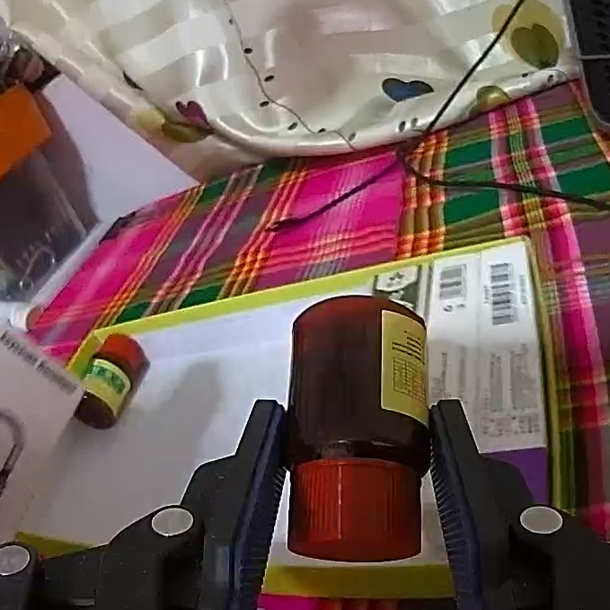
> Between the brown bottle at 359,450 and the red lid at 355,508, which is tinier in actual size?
The red lid.
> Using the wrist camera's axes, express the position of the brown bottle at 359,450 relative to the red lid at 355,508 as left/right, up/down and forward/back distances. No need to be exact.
Right: 1 mm / up: 10 mm / forward: 5 mm.
